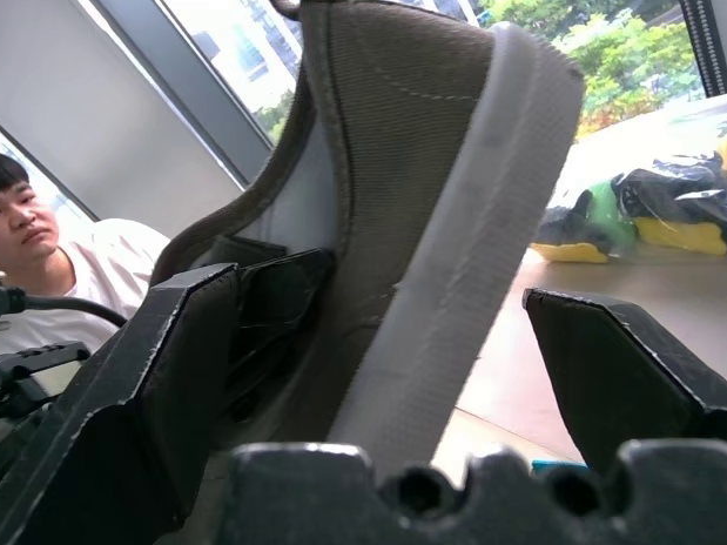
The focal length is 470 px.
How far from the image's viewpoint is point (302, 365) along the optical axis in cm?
12.2

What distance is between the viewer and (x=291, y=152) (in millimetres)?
130

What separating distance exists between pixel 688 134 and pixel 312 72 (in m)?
0.388

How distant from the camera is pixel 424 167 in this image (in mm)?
109

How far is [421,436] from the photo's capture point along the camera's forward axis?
0.308ft

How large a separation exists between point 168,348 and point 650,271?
1.345 feet

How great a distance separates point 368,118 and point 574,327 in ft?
0.212

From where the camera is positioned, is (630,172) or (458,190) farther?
(630,172)

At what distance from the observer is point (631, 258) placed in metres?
0.401

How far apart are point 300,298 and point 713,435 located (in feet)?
0.278

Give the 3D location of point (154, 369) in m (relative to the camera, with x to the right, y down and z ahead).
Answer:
(-0.027, 0.013, 0.060)

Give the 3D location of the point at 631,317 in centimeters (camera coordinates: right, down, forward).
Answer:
(4.3, 0.7, 7.4)

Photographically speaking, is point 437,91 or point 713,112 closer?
point 437,91

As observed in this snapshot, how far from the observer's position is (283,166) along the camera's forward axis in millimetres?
133

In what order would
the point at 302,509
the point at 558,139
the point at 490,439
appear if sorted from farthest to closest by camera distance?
the point at 490,439
the point at 558,139
the point at 302,509

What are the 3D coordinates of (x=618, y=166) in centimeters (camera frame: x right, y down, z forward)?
(21.3, -8.9, 39.0)

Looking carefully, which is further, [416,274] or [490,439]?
[490,439]

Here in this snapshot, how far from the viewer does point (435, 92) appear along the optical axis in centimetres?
10.5

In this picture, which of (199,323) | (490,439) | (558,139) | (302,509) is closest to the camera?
(302,509)

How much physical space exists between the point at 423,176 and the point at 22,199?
1016mm

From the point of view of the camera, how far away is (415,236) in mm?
109

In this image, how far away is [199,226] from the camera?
0.498ft

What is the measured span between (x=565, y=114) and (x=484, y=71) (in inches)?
0.78
